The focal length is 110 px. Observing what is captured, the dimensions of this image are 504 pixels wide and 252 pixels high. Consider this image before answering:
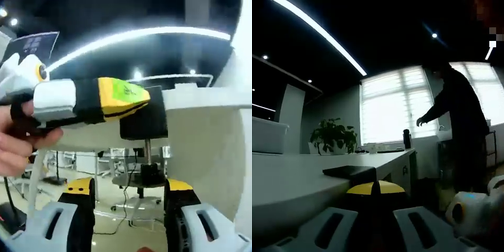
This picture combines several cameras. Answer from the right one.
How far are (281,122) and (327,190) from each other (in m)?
3.295

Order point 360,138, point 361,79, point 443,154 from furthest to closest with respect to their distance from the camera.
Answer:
point 361,79
point 360,138
point 443,154

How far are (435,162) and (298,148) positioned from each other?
3.580m

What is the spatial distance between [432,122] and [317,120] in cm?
356.1

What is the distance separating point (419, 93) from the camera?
7.857ft

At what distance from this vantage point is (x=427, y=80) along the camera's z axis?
2370 mm

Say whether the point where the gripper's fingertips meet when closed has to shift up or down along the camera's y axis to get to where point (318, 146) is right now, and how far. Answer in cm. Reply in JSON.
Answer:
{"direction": "down", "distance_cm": 11.7}

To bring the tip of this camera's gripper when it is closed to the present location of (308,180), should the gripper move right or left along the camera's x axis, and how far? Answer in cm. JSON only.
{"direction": "left", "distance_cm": 6.2}

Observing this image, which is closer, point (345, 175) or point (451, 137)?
point (345, 175)

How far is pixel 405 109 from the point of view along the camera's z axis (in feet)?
8.059

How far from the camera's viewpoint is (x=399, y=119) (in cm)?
247.3

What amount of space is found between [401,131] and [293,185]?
240.7 centimetres

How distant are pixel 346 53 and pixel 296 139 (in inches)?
105.84

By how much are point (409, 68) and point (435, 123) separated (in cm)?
159.5

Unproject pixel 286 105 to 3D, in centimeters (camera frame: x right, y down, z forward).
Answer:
(-262.1, -59.9, 235.8)

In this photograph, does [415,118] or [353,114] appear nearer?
[415,118]

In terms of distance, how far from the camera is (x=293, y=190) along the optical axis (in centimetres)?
5.1

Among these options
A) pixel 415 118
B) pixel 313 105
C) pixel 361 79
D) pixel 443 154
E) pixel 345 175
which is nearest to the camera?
pixel 345 175

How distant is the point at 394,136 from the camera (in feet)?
7.964

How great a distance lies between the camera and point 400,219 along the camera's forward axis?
4.5cm

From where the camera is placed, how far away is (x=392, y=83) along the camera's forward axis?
8.979 ft

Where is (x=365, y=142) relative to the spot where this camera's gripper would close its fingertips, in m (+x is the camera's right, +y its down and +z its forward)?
(-0.310, 0.364, 2.561)

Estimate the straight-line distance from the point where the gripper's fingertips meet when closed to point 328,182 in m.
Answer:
0.056

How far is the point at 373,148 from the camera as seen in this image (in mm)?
907

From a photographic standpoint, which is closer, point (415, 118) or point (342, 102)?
point (415, 118)

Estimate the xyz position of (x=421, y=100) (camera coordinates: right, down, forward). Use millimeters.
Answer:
(1001, -594, 2349)

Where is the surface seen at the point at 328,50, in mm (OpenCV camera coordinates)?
(-1211, -1869, 2068)
